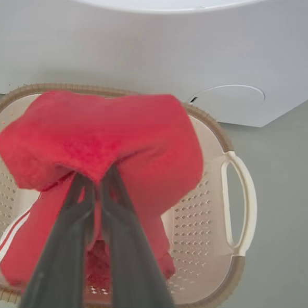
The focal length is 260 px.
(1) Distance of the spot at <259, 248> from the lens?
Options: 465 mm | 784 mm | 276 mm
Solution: 465 mm
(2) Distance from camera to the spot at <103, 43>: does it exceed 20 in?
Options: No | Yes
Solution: No
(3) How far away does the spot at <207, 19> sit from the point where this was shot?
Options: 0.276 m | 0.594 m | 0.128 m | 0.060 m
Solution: 0.276 m
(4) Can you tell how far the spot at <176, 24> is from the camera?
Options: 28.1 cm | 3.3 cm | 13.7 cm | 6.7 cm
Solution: 28.1 cm
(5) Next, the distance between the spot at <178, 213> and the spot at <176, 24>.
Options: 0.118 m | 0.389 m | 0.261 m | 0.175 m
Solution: 0.261 m
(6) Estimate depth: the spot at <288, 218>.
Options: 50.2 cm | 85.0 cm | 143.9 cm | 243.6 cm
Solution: 50.2 cm
